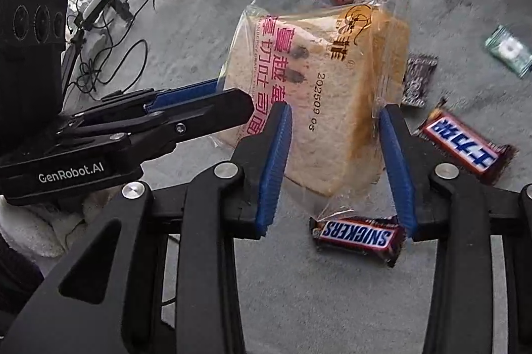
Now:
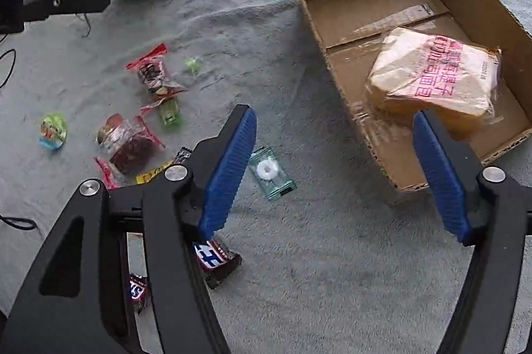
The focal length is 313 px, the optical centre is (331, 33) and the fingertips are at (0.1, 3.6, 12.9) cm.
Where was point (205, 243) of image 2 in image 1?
[473, 143]
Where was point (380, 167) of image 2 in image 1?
out of view
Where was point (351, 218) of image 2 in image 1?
out of view
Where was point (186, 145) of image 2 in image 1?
[414, 50]
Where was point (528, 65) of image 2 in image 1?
out of view
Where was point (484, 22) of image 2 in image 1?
out of view
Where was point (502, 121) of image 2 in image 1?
out of view
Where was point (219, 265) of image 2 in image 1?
[491, 164]
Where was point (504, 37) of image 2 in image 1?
out of view
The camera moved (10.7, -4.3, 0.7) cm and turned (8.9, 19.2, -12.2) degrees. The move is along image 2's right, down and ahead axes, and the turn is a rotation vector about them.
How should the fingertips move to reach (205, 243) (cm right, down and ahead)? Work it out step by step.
Same point in image 1: (473, 143)
Lens distortion: too large to triangulate
Depth by eye ~ 18.2 cm
Right of the camera ~ -9.6 cm
Down from the camera ~ 15.9 cm
Offset = (right, down, depth) - fingertips = (-9.6, 15.9, 18.2) - (0.1, 3.6, 12.9) = (-9.7, 12.3, 5.3) cm
Between the fingers? no
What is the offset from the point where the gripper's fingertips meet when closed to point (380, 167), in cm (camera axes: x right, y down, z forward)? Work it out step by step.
Same point in image 1: out of view, so can't triangulate
Depth by eye ~ 17.8 cm
Right of the camera ~ 3.0 cm
Down from the camera ~ 8.3 cm
Offset = (right, down, depth) - fingertips = (3.0, 8.3, 17.8) - (0.1, 3.6, 12.9) = (2.9, 4.7, 4.9) cm
Between the fingers? no
